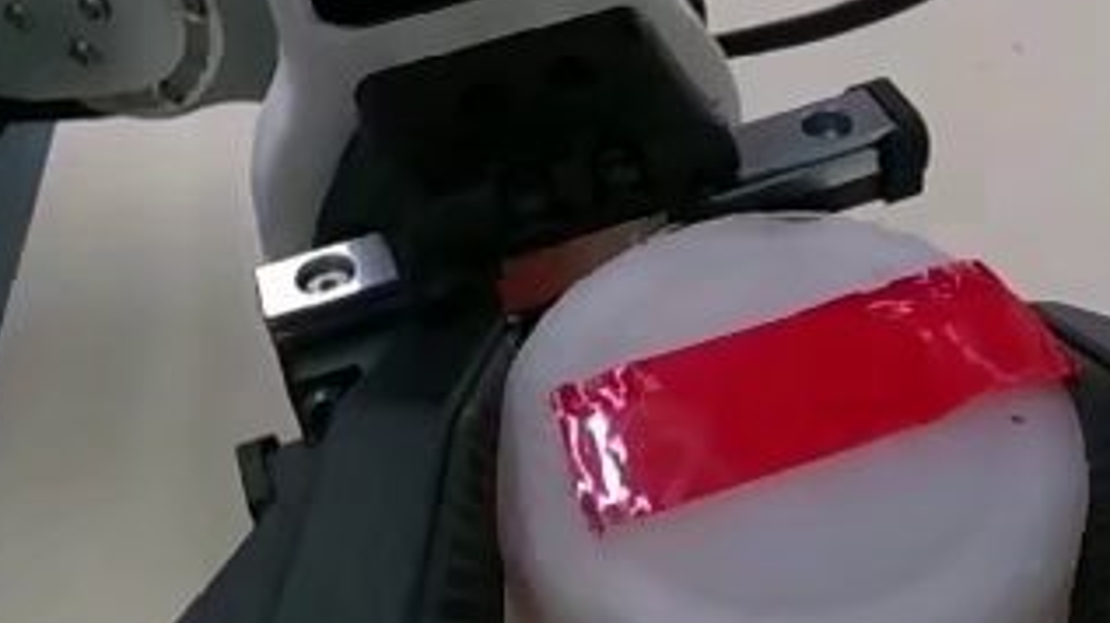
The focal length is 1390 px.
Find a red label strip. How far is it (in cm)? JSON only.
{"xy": [667, 432], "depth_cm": 8.1}
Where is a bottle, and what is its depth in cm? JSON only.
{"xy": [793, 442], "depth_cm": 8.1}
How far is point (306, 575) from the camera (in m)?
0.068
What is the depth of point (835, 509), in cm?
7.9
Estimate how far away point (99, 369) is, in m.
0.342
